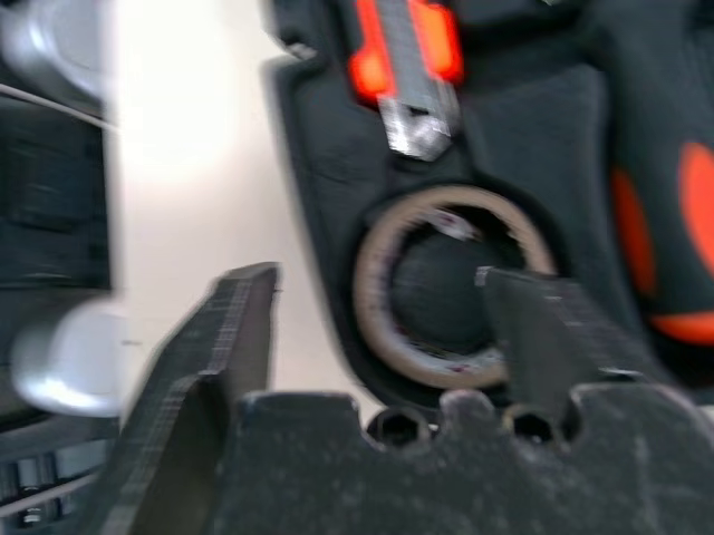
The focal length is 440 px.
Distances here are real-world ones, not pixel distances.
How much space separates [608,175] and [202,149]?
12.6 cm

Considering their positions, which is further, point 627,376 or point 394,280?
point 394,280

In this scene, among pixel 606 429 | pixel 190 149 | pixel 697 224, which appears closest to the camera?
pixel 606 429

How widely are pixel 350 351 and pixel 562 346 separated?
0.053 m

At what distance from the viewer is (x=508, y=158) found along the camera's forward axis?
0.367ft

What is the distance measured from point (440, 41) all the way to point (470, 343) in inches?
3.06

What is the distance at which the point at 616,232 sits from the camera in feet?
0.341

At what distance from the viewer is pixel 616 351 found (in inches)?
2.62

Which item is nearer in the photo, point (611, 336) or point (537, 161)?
point (611, 336)

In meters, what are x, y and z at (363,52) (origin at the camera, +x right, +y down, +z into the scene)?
(0.003, -0.056, 0.117)

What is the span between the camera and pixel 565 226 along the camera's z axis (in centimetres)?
10.8

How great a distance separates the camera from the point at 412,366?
0.107 meters

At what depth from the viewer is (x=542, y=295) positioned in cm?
8.4

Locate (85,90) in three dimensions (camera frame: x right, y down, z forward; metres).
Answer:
(-0.192, -0.123, 0.312)

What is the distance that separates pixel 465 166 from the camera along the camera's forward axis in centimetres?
11.6

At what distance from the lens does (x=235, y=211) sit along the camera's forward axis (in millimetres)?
149

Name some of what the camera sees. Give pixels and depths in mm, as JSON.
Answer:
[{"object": "tape roll", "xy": [446, 287], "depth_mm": 115}]

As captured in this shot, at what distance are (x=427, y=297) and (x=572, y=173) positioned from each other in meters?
0.046
